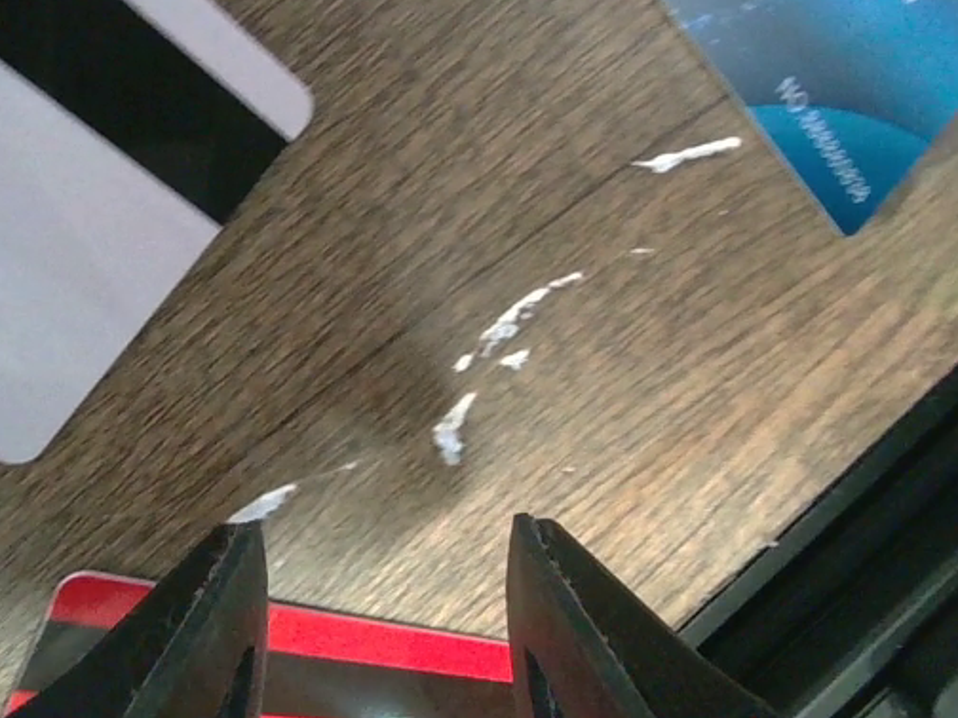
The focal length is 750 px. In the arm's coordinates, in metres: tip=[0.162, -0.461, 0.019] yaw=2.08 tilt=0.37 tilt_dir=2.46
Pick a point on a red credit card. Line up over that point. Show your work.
Red credit card: pixel (348, 677)
Going straight down, the gripper lands at: (364, 522)
Offset right in the picture ≈ -0.003 m
Offset up in the picture ≈ -0.027 m
Picture right, in the arm's axes = (cos(yaw), sin(yaw)) = (cos(2.08), sin(2.08)) = (-0.487, 0.873)
Picture up, in the arm's axes = (-sin(yaw), cos(yaw)) = (-0.873, -0.487)
Move = offset right × picture right + offset up × picture up = -0.003 × (-0.487, 0.873) + (-0.027) × (-0.873, -0.487) = (0.025, 0.011) m
Goal = tip + move = (0.162, -0.461) + (0.025, 0.011) = (0.187, -0.450) m
Length of the move = √(0.025² + 0.011²) = 0.027 m
Lined up before the move (within 0.02 m)? 0.027 ≥ 0.02, so no
